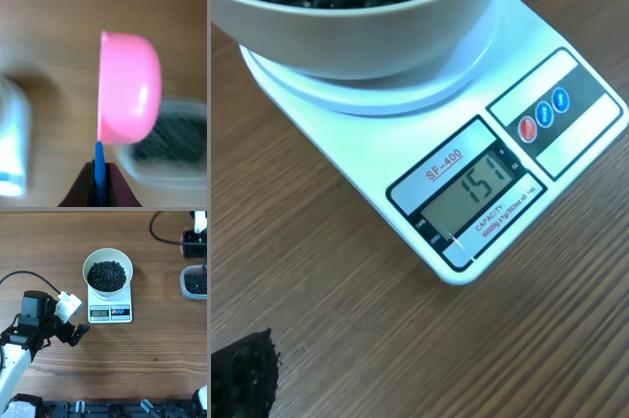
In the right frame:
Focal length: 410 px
Operator: Which lies at a shorter distance from the camera: the bowl at <349, 35> or the scale at <565, 102>?
Robot: the bowl
Operator: camera to the spot at pixel <377, 297> distance pls
Robot: 0.211 m
Operator: The spot at pixel <358, 83> — depth?
Robot: 0.205 m
Operator: How far does the camera sit from the spot at pixel <589, 228>?
Robot: 0.222 m
Operator: what is distance of the spot at pixel <213, 291> to the camera
Robot: 0.212 m
